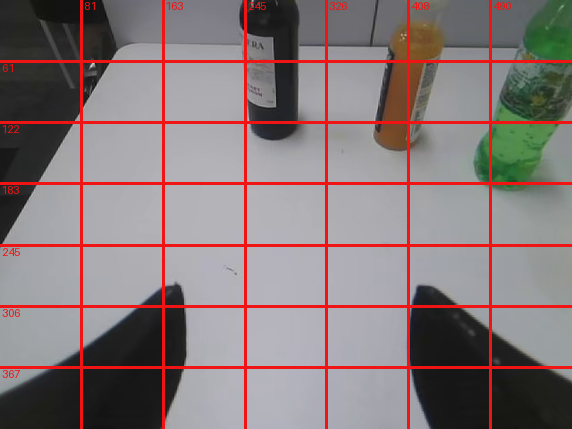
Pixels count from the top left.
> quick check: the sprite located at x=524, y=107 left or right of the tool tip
Right.
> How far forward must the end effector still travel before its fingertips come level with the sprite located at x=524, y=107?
27.4 cm.
